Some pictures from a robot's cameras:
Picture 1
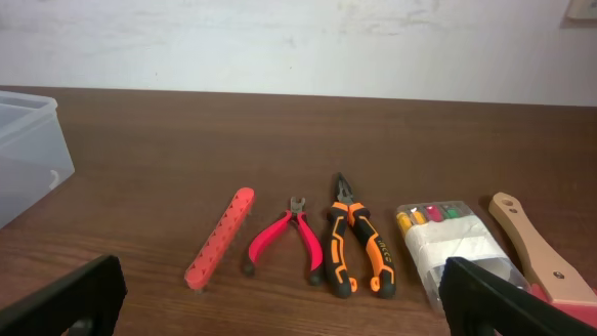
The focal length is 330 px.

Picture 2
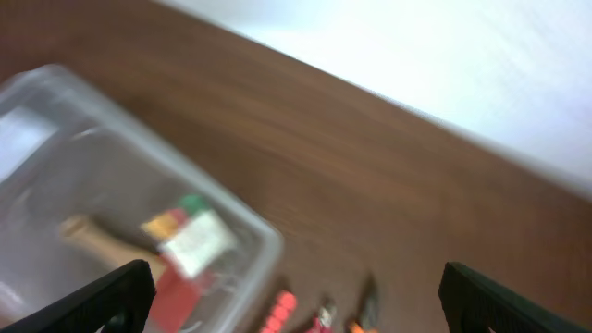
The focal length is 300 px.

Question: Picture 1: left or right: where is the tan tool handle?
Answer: right

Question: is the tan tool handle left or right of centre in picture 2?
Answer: left

